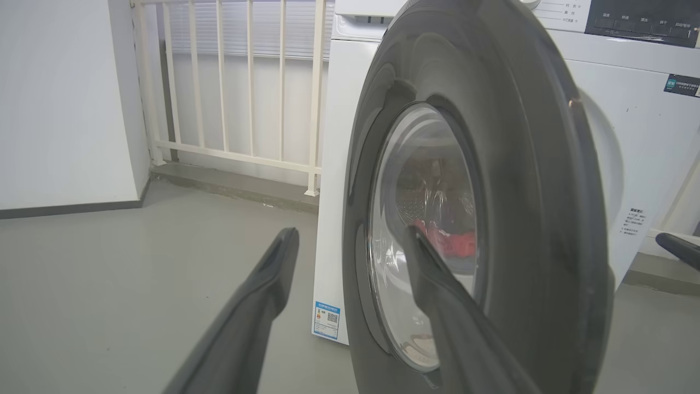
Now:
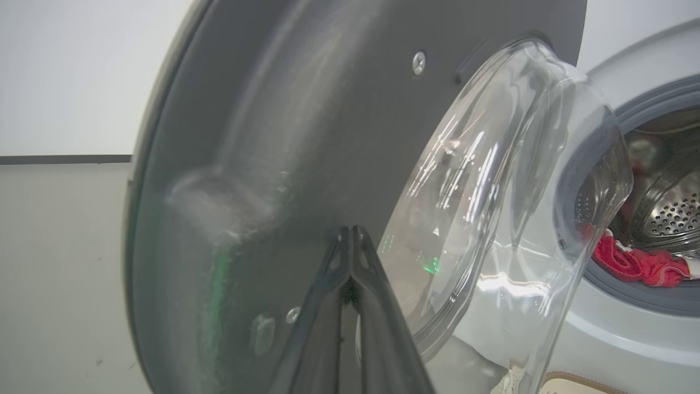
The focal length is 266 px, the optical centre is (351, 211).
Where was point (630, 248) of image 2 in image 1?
[449, 234]
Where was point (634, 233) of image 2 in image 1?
[446, 221]
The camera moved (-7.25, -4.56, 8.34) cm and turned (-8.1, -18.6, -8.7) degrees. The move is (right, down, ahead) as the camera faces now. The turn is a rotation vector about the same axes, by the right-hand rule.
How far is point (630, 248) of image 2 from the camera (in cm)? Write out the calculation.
Same point in image 1: (449, 234)
Lens distortion: too large to triangulate
Depth: about 44.0 cm
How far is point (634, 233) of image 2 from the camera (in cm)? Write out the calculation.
Same point in image 1: (446, 221)
Lens distortion: too large to triangulate
Depth: about 42.8 cm
